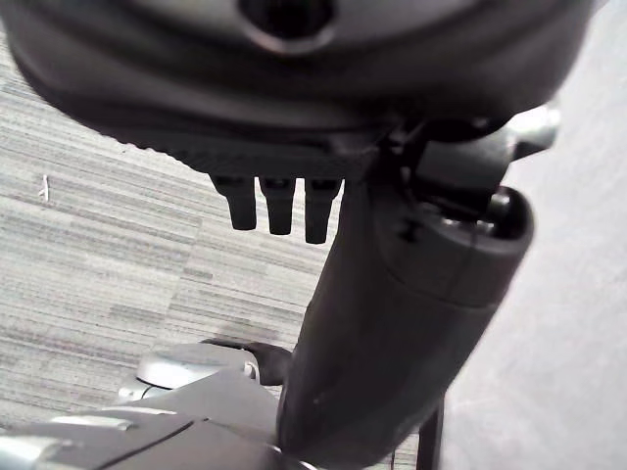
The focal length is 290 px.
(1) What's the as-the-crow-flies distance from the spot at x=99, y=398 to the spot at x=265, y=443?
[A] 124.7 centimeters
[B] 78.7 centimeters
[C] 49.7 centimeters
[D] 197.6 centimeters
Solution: C
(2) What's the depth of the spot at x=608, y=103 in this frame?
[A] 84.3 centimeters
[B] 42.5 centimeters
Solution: B
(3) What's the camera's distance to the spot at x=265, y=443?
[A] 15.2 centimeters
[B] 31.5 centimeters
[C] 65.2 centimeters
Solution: A
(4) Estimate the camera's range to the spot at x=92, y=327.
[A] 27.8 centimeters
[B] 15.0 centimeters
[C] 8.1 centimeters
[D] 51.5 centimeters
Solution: D
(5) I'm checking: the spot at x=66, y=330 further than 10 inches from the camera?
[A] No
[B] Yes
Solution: B
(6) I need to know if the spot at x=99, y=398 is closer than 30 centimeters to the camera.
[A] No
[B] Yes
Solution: A
